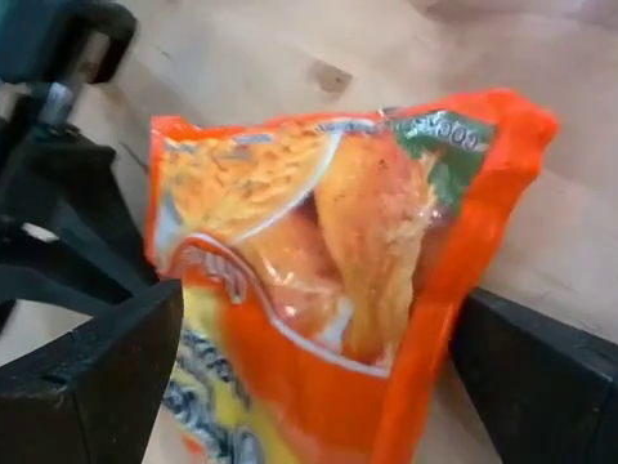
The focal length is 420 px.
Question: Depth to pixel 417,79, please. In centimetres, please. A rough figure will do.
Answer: 14 centimetres

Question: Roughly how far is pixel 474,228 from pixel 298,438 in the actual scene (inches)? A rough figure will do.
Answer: 3 inches

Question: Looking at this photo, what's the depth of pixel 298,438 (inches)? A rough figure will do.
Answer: 4 inches

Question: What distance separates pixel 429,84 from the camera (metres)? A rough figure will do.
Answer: 0.14 metres

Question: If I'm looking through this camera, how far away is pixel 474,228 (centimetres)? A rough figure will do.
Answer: 9 centimetres

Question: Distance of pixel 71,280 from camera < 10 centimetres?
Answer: no

